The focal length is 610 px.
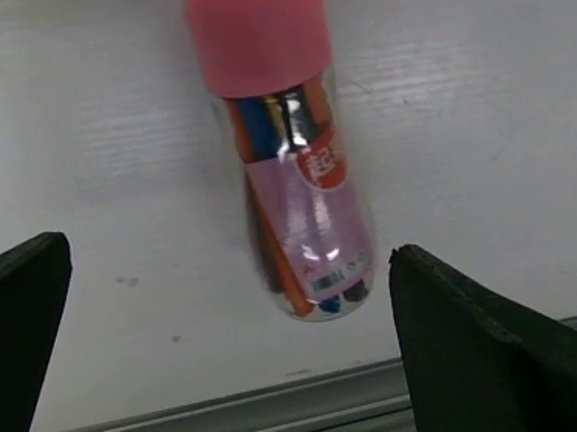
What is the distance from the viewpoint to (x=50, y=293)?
0.136m

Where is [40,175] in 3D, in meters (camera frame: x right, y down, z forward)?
(-0.090, -0.015, 0.216)

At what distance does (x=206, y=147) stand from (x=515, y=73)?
125mm

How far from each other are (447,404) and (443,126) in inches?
6.20

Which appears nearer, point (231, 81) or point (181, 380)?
point (231, 81)

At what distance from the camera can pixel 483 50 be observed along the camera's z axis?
23.2cm

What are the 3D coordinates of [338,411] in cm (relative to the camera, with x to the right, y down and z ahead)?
(2.6, 10.4, 33.3)

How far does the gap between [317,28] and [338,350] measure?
0.581 ft

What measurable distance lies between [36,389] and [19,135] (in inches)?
4.27

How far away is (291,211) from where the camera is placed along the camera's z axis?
0.658 ft

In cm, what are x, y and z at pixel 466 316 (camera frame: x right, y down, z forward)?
(2.8, 1.6, 9.9)

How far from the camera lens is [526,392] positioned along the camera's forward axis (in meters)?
0.079

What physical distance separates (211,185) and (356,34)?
0.078 meters

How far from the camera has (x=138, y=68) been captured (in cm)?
20.3

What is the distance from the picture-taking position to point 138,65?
0.203 m

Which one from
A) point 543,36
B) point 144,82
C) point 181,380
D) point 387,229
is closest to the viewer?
point 144,82

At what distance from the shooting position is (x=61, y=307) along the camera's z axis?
145 millimetres

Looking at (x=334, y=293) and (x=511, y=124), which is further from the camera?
(x=511, y=124)

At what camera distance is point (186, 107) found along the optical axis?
0.215 metres

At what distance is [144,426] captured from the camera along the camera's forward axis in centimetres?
30.4

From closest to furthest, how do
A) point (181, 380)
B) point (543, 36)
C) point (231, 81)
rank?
1. point (231, 81)
2. point (543, 36)
3. point (181, 380)

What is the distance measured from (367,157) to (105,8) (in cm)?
11.5

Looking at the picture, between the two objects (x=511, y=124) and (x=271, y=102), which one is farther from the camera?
(x=511, y=124)
